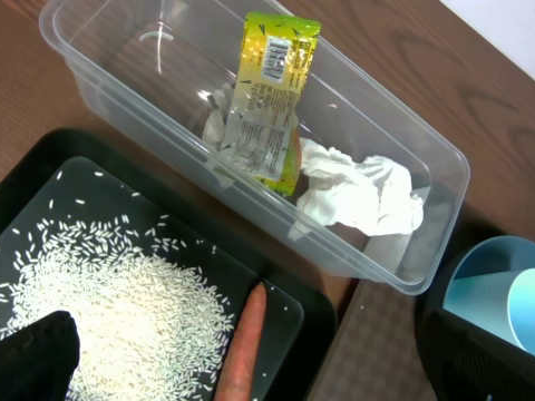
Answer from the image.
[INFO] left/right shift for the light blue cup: Right 0.212 m.
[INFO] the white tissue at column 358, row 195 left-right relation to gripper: Right.
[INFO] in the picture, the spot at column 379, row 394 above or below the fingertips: Below.
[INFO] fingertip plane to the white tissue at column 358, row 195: 0.207 m.
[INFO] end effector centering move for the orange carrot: Right 0.001 m and down 0.153 m.
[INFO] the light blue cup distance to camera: 0.303 m.
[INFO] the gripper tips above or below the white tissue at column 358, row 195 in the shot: Below.
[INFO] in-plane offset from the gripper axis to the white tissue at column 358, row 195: Right 0.096 m and down 0.058 m.
